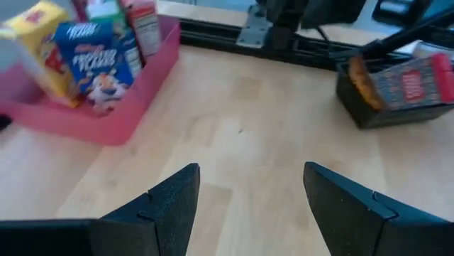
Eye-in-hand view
You're trying to reach the black bin seen at <386, 117>. Move left or right?
right
the 3d offset from hand to the yellow box seen at <42, 43> in hand frame
I need it in centimetres.
left 24.6 cm, up 6.1 cm, forward 21.0 cm
Which side of the fingers is the blue box seen at <93, 60> on, and how far over? I need it in centimetres.
left 17.9 cm
In the direction the gripper is pointing, how far off is the black bin seen at <386, 117>? I need it in centimetres.
around 20.4 cm
